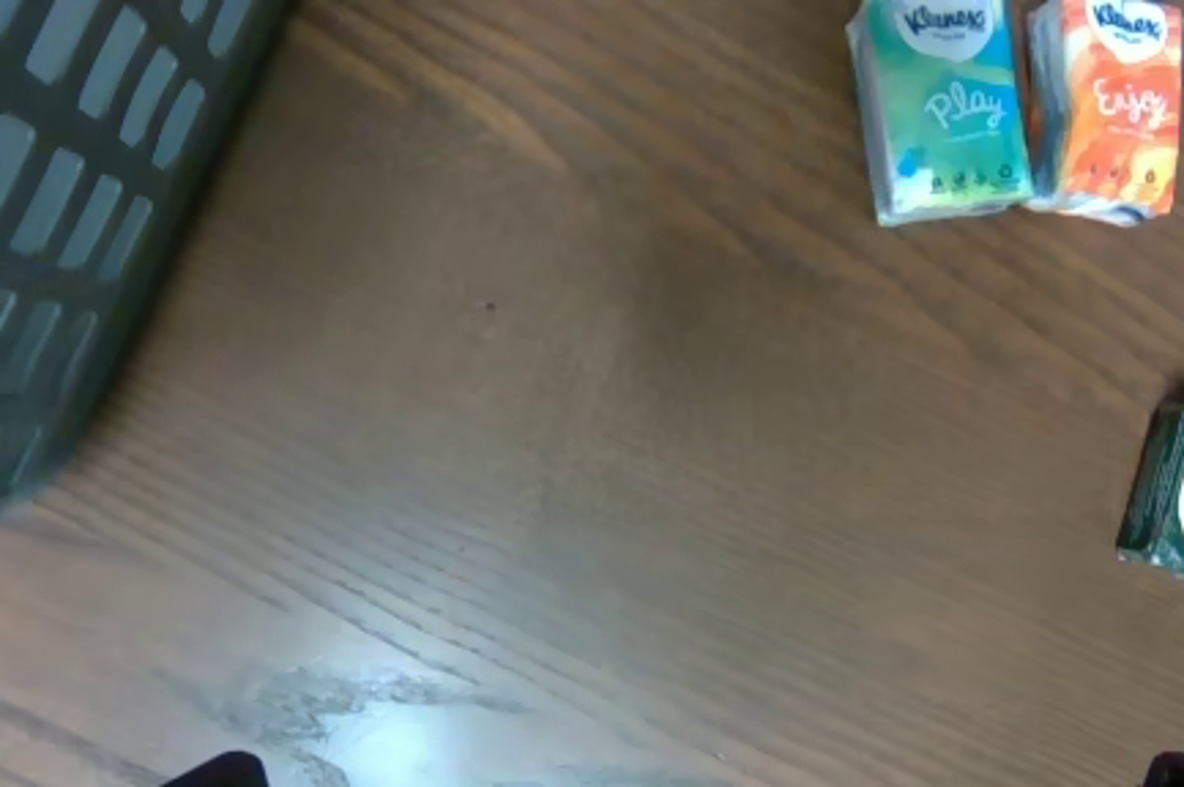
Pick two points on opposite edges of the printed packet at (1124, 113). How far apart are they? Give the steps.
Physical span ≈ 5.1 cm
Edges: (1040, 113), (1179, 113)
Span in the image = 1179 - 1040 = 139 px
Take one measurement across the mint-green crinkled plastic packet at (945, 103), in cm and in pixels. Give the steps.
Physical span ≈ 5.4 cm
Edges: (862, 115), (1019, 94)
Span in the image = √((1019 - 862)² + (115 - 94)²) = 158 px
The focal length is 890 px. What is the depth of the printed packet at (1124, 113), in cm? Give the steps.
Depth = focal length × physical span / span in the image = 890 × 5.1 / 139 = 32.7 cm
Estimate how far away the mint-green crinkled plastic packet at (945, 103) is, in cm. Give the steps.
Depth = focal length × physical span / span in the image = 890 × 5.4 / 158 = 30.4 cm
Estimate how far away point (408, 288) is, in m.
0.312
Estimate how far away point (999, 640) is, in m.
0.340
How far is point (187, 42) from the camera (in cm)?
23.6
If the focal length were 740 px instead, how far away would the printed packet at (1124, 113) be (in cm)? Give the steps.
Depth = focal length × physical span / span in the image = 740 × 5.1 / 139 = 27.2 cm
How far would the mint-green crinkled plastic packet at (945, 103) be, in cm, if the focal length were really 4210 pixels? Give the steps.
Depth = focal length × physical span / span in the image = 4210 × 5.4 / 158 = 143.9 cm
